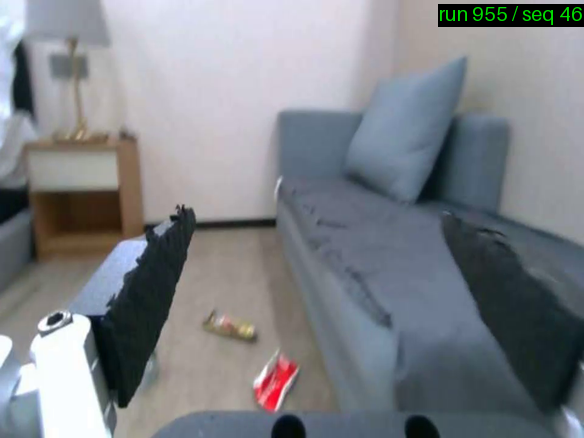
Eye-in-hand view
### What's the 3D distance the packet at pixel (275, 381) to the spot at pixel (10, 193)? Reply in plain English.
Approximately 1344 mm.

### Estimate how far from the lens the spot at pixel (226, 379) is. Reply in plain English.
862 mm from the camera.

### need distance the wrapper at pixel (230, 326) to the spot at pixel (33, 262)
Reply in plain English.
They're about 1065 mm apart.

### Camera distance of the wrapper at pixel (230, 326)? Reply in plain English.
Its depth is about 1052 mm.

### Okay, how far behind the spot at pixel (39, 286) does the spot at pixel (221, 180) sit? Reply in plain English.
Around 620 mm, I think.

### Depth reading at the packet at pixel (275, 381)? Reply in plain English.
Depth: 837 mm.

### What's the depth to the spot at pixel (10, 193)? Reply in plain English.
1290 mm from the camera.

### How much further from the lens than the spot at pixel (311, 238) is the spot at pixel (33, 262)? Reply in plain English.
I'd say 478 mm.

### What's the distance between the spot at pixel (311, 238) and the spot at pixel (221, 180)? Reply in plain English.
approx 1092 mm

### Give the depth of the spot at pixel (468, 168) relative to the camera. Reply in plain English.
The camera is 1187 mm from the spot at pixel (468, 168).

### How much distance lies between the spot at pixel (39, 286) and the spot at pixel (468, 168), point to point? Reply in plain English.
It's about 1813 mm.

